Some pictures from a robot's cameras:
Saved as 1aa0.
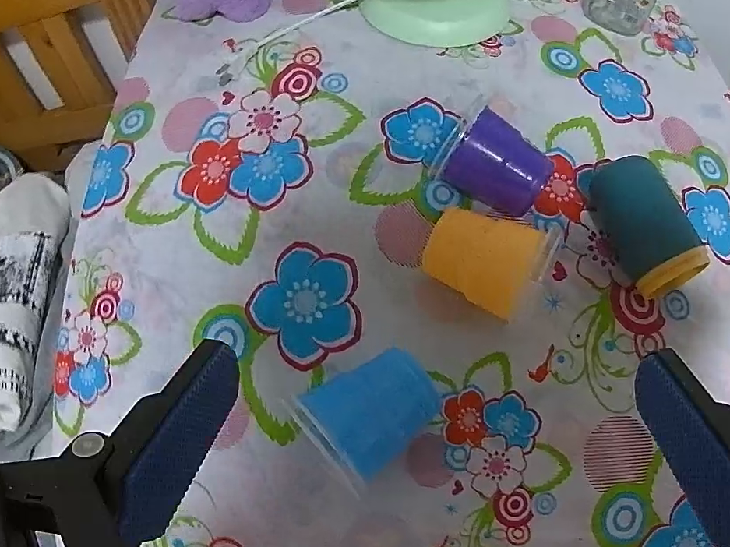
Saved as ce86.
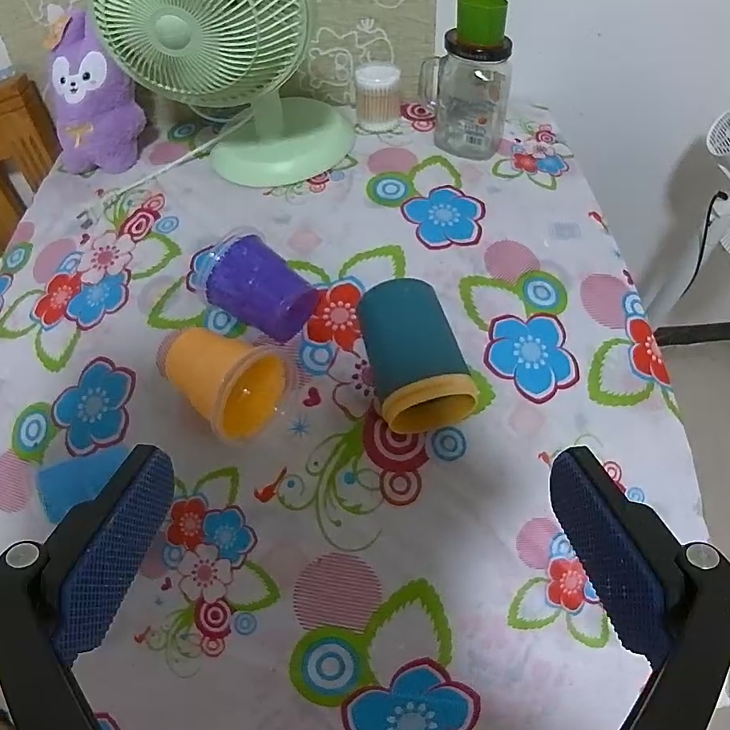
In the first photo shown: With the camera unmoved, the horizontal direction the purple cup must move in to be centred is left.
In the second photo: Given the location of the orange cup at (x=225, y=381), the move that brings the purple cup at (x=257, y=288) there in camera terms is 1 cm to the left, 6 cm down and 7 cm back.
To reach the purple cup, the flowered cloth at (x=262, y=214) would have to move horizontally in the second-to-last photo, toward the right.
